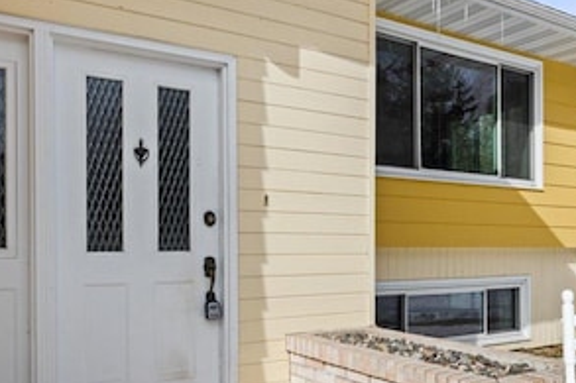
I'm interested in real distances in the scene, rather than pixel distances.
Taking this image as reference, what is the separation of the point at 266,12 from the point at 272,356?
201 centimetres

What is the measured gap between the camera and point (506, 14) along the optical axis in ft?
17.6

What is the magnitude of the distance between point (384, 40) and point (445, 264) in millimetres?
2151

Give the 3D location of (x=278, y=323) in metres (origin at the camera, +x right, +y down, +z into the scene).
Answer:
(-0.05, 0.79, 3.54)

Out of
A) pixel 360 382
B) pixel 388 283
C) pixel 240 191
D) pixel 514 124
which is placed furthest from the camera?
pixel 514 124

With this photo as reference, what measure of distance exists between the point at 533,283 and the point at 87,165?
16.7 feet

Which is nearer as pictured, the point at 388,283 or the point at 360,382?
the point at 360,382

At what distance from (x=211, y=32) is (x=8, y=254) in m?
1.56

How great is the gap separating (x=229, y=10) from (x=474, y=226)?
130 inches

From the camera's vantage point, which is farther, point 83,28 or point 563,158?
point 563,158

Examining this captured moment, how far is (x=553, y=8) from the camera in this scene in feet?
17.9

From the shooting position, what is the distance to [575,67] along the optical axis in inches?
265

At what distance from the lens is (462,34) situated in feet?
19.1

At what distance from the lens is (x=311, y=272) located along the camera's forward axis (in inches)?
146

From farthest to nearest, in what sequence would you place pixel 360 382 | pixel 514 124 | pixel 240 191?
pixel 514 124 → pixel 240 191 → pixel 360 382

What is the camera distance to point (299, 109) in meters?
3.77

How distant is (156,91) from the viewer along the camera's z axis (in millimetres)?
3397

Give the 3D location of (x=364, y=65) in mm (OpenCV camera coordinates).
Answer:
(527, -821, 4076)

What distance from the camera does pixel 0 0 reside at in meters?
3.01

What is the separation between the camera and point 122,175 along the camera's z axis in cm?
326

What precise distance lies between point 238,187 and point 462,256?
10.4ft

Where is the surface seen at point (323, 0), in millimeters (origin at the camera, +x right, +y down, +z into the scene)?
(244, -1183, 3935)
